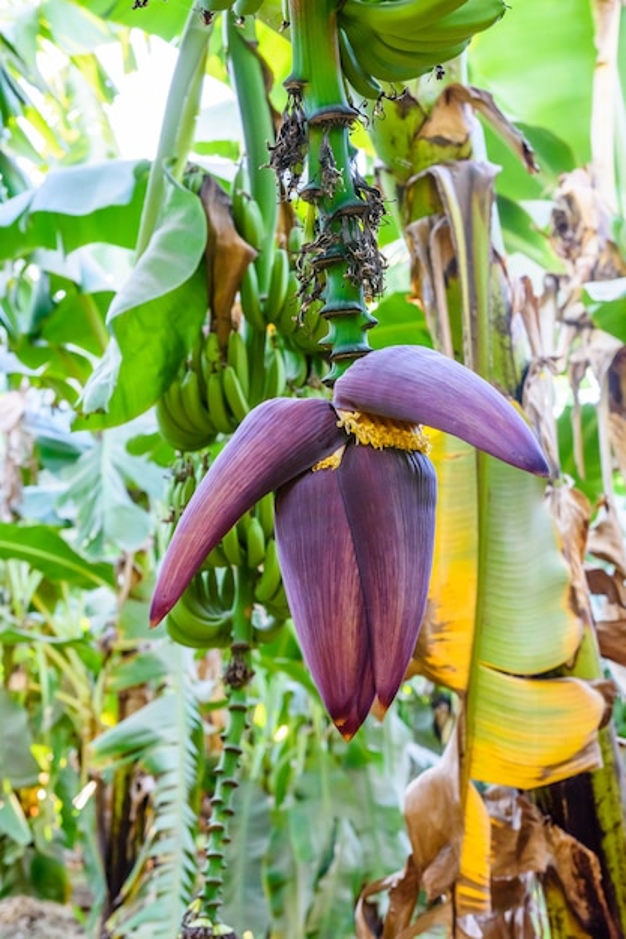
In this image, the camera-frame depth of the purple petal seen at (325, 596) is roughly 105 centimeters.
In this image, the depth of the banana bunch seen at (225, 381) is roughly 199 centimeters.
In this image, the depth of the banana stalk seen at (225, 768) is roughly 196 centimeters.
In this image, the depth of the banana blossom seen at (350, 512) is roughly 106 centimeters.
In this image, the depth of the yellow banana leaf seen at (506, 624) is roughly 186 centimeters.
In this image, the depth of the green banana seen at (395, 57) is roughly 120 centimeters.
